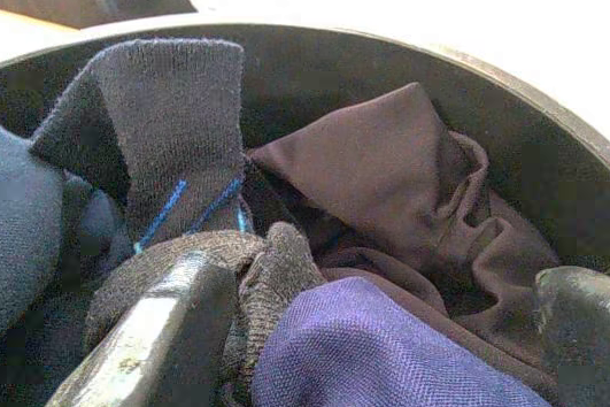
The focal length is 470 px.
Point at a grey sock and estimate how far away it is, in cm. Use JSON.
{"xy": [154, 109], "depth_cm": 13.6}
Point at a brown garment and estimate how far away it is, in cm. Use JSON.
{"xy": [417, 179], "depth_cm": 17.3}
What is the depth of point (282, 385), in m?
0.09
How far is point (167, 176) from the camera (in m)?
0.14
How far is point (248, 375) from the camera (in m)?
0.10
